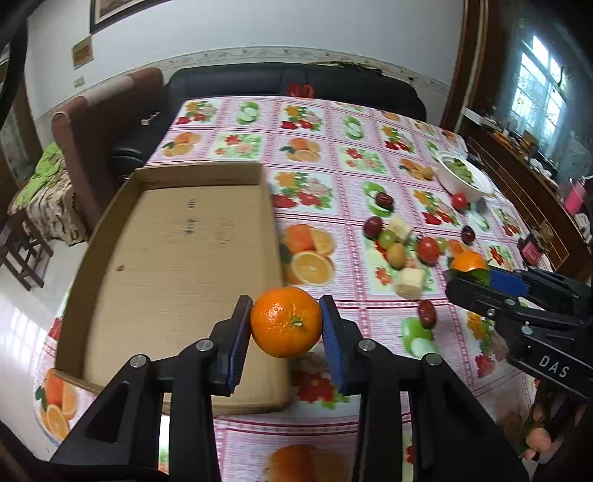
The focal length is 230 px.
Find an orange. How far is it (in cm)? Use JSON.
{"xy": [285, 315], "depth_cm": 9.9}
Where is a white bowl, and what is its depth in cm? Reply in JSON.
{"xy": [449, 180], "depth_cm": 34.5}
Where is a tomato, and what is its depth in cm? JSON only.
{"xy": [427, 250], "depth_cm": 24.5}
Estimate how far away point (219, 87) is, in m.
1.203
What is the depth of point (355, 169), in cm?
39.0
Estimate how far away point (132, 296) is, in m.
0.194
